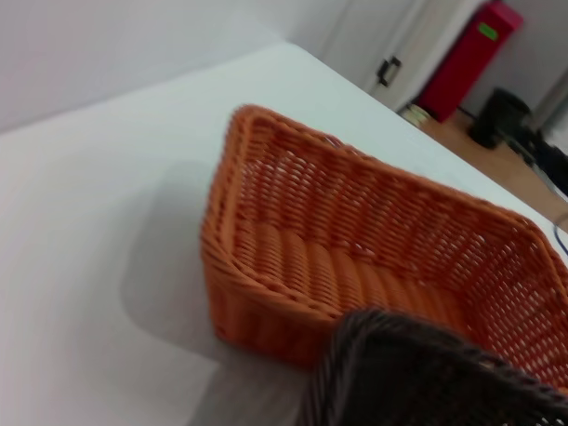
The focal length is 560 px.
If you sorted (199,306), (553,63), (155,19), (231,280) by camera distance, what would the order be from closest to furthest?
(231,280) → (199,306) → (155,19) → (553,63)

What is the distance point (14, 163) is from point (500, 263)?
397 mm

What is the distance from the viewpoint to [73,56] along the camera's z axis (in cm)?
43.7

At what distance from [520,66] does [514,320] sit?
3.285 meters

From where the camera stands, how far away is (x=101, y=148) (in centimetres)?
47.5

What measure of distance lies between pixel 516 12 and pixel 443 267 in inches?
126.19

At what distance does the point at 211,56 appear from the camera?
0.646 metres

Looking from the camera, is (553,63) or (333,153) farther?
(553,63)

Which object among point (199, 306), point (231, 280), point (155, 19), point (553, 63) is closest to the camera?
point (231, 280)

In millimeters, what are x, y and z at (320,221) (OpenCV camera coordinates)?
(30, 7, 472)

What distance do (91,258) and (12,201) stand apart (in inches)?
2.74

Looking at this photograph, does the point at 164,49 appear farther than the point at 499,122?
No

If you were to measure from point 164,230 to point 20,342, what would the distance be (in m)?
0.139

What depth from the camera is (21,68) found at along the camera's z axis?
1.305 feet

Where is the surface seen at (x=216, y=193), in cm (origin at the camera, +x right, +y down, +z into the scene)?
(-4.1, -1.2, 34.1)

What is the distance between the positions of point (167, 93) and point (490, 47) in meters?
2.948

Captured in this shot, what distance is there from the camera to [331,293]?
432 millimetres

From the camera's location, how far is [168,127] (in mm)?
539

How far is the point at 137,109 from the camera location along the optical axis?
1.767 ft

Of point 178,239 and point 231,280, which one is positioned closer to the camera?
point 231,280

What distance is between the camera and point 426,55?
2709mm

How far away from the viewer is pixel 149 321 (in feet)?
1.202

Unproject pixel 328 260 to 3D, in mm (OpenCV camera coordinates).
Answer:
(37, 39, 465)
